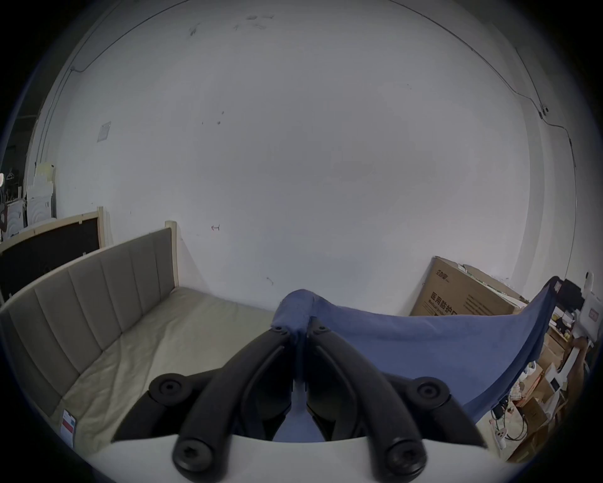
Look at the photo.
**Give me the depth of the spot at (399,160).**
The depth is 75.3 cm.

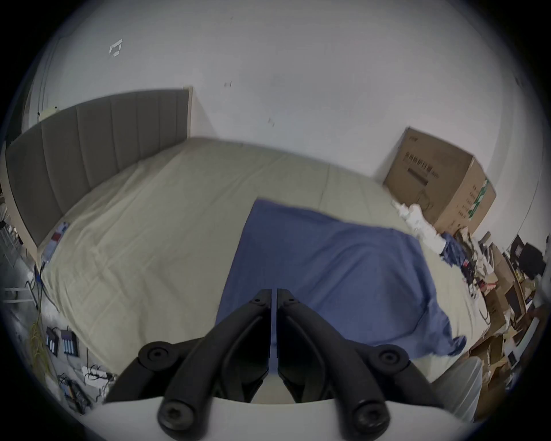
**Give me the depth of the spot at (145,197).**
The depth is 38.3 cm.

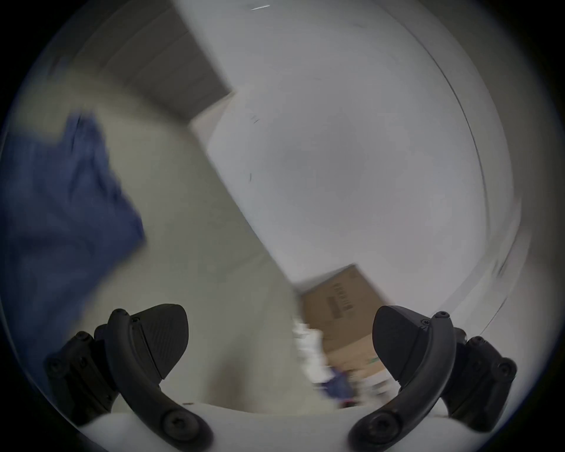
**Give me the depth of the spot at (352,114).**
The depth is 93.8 cm.

